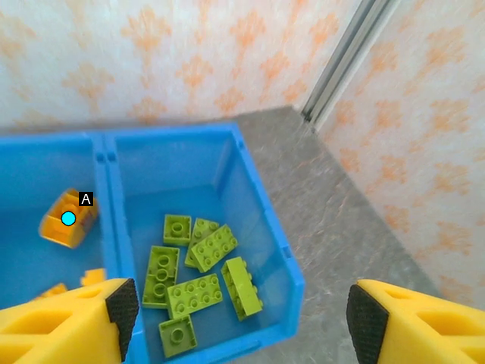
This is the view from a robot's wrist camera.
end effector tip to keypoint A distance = 12in
